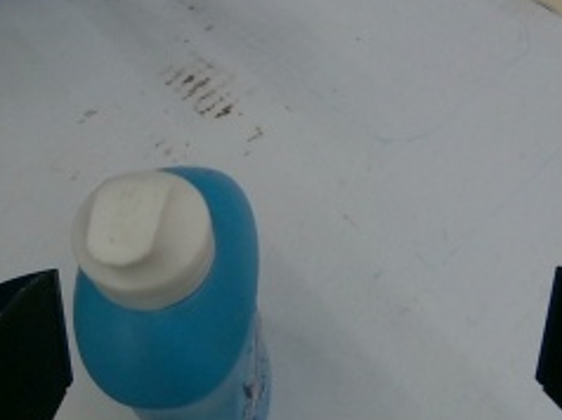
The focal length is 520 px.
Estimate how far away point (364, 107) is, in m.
0.38
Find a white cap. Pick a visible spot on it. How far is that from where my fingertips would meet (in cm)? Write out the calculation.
Where the fingertips would meet: pixel (287, 286), depth ≈ 11.2 cm
White cap: pixel (142, 222), depth ≈ 12.0 cm
Forward = object depth - fingertip depth = 12.0 - 11.2 = 0.8 cm
Right of the fingertips ≈ -3.3 cm
Down from the fingertips ≈ -1.4 cm
Straight-line distance = sqrt(forward^2 + right^2 + down^2) = sqrt(0.8^2 + (-3.3)^2 + (-1.4)^2) = 3.7 cm
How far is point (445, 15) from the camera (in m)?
0.42
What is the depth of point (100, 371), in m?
0.14
